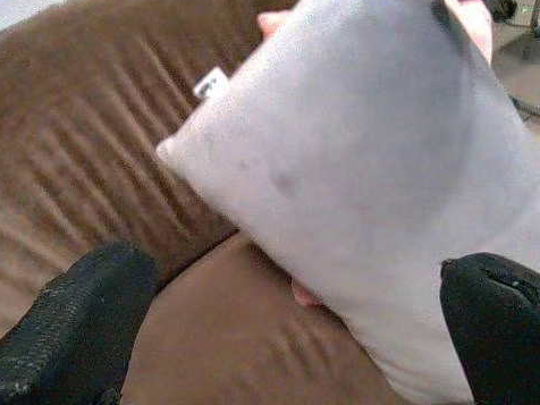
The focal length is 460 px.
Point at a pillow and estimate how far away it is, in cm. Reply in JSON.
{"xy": [366, 146], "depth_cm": 33.3}
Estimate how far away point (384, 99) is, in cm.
32.0
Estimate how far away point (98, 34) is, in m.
0.603
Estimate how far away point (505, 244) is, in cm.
35.9
